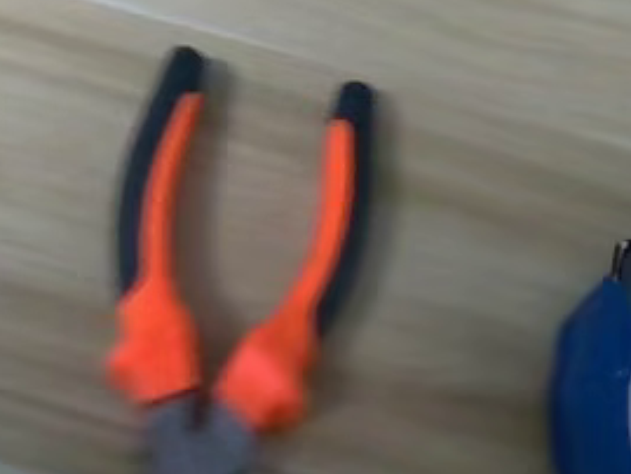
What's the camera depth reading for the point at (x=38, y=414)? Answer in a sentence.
The distance between the lens and the point at (x=38, y=414) is 21.1 centimeters.
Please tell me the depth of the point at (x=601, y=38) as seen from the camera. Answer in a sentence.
Judging by eye, the point at (x=601, y=38) is 29.6 centimeters from the camera.
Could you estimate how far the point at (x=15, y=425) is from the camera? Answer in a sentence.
The depth at the point at (x=15, y=425) is 20.9 centimeters.
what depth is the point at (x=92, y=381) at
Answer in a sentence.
The range from the camera to the point at (x=92, y=381) is 21.6 centimeters.
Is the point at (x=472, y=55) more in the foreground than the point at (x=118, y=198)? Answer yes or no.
No.
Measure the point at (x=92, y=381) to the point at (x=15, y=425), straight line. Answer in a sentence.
The distance of the point at (x=92, y=381) from the point at (x=15, y=425) is about 2.0 centimeters.
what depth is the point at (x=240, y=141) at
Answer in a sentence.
The point at (x=240, y=141) is at a depth of 25.2 centimeters.
